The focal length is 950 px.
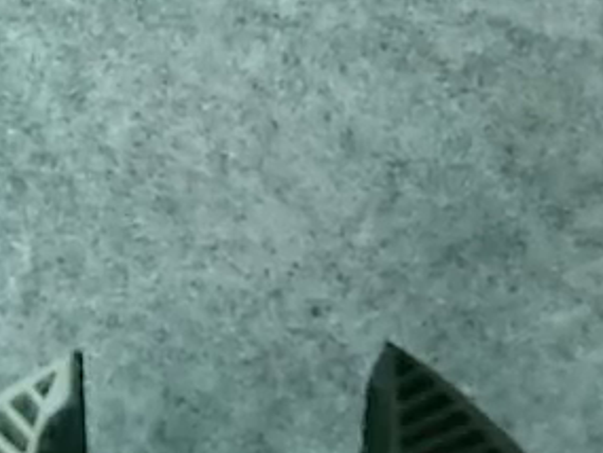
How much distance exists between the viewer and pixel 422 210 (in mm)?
174

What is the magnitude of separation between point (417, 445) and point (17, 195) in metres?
0.08

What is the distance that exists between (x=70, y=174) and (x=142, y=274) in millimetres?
21

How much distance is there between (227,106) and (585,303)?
73 mm

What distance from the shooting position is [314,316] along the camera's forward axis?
0.546 feet

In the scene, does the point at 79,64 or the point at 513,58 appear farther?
the point at 513,58

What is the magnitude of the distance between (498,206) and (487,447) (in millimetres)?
77

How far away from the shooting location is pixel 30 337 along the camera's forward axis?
15.3 cm

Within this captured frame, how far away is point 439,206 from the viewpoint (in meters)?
0.17

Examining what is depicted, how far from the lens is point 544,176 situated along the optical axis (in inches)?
7.13

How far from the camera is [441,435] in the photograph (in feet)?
0.36

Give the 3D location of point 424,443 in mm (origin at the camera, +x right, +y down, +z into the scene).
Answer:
(13, 24, 108)

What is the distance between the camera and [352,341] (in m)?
0.17

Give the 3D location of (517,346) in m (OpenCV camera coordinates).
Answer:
(0.038, 0.021, 0.175)

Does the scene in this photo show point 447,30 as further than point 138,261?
Yes

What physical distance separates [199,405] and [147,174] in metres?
0.04

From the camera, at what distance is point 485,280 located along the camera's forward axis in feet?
0.57

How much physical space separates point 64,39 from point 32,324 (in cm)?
4.9

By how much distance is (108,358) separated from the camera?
156 mm

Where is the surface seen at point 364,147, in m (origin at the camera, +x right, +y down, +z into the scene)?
(0.011, -0.014, 0.173)
